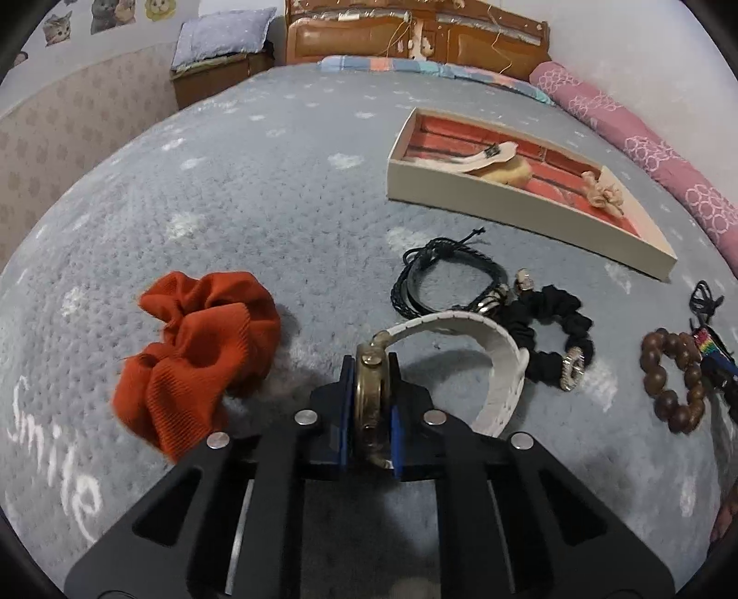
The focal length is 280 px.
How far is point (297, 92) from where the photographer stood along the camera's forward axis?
1.998ft

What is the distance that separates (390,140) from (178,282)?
309 mm

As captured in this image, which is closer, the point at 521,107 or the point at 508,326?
the point at 508,326

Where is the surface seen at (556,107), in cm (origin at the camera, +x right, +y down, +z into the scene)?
(101.0, -100.3, 102.7)

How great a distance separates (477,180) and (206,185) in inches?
9.94

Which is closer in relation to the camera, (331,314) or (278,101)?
(331,314)

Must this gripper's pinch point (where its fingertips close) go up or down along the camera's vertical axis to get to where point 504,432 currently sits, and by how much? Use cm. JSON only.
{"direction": "down", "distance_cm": 2.9}

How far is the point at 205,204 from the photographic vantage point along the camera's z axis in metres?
0.216

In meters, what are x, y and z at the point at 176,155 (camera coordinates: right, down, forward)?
(-0.281, -0.202, 0.312)

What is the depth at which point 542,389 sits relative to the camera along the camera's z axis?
122 millimetres

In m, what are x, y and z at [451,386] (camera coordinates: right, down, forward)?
(0.039, 0.044, 0.125)

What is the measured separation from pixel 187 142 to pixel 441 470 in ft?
1.726

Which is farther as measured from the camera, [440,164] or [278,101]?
[278,101]

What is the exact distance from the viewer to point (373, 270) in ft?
0.564

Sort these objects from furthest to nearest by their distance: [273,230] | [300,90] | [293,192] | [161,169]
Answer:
[300,90], [161,169], [293,192], [273,230]

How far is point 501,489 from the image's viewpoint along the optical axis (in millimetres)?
56

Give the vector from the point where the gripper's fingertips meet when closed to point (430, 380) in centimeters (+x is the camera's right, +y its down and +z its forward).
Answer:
(2.9, 0.6, -0.3)

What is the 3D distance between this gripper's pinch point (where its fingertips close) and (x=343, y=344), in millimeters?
17

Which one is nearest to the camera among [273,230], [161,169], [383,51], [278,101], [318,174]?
[273,230]

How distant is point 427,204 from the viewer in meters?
0.222

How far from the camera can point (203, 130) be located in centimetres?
39.5

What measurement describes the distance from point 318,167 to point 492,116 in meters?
0.513

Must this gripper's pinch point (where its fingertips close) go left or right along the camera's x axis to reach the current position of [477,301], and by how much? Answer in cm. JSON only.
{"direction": "right", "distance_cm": 5.8}

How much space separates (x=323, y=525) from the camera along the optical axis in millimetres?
79

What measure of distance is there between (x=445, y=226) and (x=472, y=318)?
4.53 inches

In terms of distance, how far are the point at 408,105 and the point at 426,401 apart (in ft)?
1.958

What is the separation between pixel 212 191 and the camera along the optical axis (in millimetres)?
232
